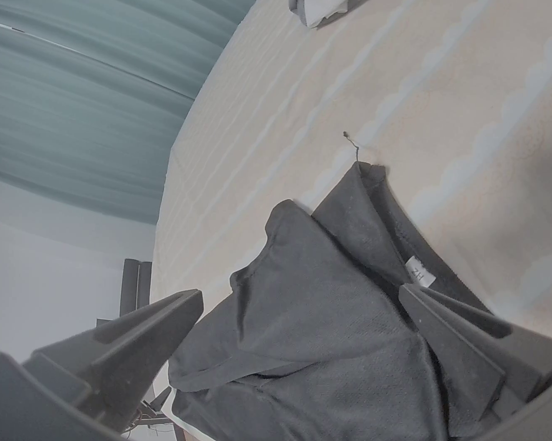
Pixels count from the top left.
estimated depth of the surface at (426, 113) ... 0.120 m
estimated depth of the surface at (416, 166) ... 0.126 m
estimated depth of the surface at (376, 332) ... 0.124 m
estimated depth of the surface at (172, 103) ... 1.344 m
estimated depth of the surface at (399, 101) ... 0.137 m
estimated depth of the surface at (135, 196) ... 2.030 m
